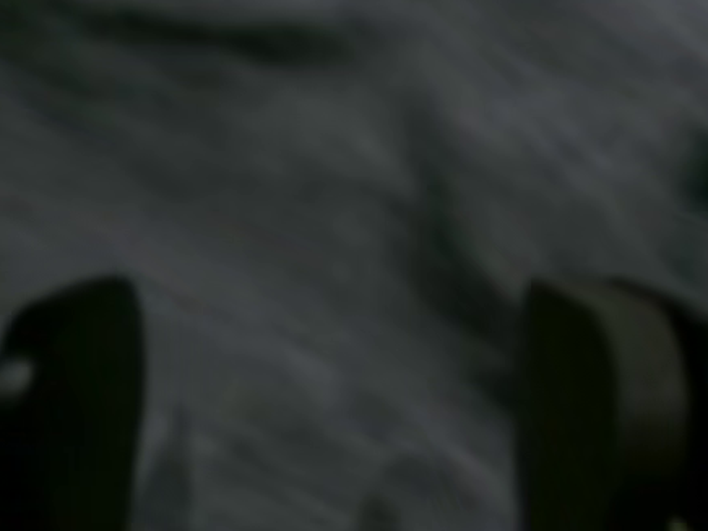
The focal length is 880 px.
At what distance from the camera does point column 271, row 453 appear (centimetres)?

I'd say 12.8 centimetres.

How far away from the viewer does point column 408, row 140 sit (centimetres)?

Its depth is about 14.5 centimetres.

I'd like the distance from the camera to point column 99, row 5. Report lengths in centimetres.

Looks like 14.6 centimetres.

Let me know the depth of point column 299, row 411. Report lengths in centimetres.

Looks like 13.0 centimetres.

